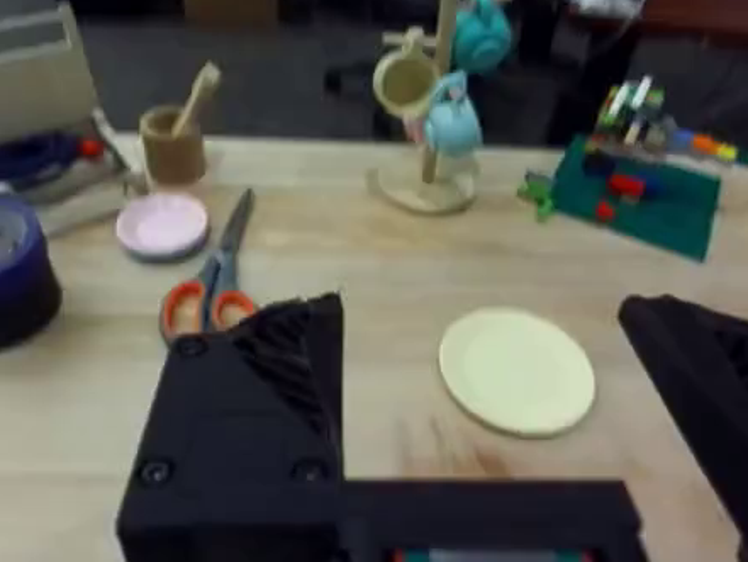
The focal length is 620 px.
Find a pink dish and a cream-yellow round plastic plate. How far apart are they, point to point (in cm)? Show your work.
Pink dish: pixel (161, 228), depth ~ 56.7 cm
Cream-yellow round plastic plate: pixel (514, 367), depth ~ 47.1 cm
Difference in the image plane ~ 31.7 cm
Depth difference = 56.7 - 47.1 = 9.6 cm
Distance = sqrt(difference in the image plane**2 + depth difference**2) = sqrt(31.7**2 + 9.6**2) = 33.1 cm
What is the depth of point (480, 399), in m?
0.446
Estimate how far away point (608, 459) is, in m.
0.420
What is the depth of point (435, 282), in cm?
53.9
